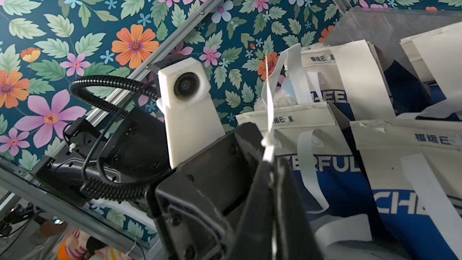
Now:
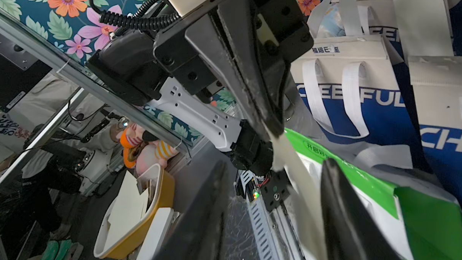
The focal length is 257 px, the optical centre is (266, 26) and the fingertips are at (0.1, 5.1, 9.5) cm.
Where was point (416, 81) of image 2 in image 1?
[361, 146]
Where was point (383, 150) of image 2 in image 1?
[340, 225]
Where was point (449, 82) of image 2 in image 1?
[388, 144]
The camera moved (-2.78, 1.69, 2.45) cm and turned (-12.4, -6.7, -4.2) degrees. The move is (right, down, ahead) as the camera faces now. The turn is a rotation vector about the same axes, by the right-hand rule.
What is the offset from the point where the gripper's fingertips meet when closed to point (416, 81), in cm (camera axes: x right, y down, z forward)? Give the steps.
In image 1: (361, 146)
Lens distortion: small
Without the rotation = (361, 146) rotated by (12.4, 6.7, 4.2) degrees = (381, 95)
Disparity in x = 381 - 416 = -35 px
Pixels from centre = 381 - 266 = 115 px
Depth = (focal length * move right - pixels from centre * move ahead) / disparity = (257 * (-2.78) - 115 * 2.45) / (-35) = (-714.46 - 281.75) / (-35) = -996.21 / (-35) = 28.5 cm
Right of the camera: about 16.5 cm
Down from the camera: about 5.7 cm
From the fingertips = (right, down, depth) - fingertips = (16.5, 5.7, 28.5) - (0.1, 5.1, 9.5) = (16.4, 0.6, 19.0) cm
Is that point where the fingertips would close? no
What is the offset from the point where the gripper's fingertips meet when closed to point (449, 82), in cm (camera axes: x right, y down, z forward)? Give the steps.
In image 1: (388, 144)
Lens distortion: small
Without the rotation = (388, 144) rotated by (12.4, 6.7, 4.2) degrees = (409, 96)
Disparity in x = 409 - 449 = -40 px
Pixels from centre = 409 - 266 = 143 px
Depth = (focal length * move right - pixels from centre * move ahead) / disparity = (257 * (-2.78) - 143 * 2.45) / (-40) = (-714.46 - 350.35) / (-40) = -1064.81 / (-40) = 26.6 cm
Right of the camera: about 18.9 cm
Down from the camera: about 5.4 cm
From the fingertips = (right, down, depth) - fingertips = (18.9, 5.4, 26.6) - (0.1, 5.1, 9.5) = (18.8, 0.3, 17.1) cm
Is that point where the fingertips would close? no
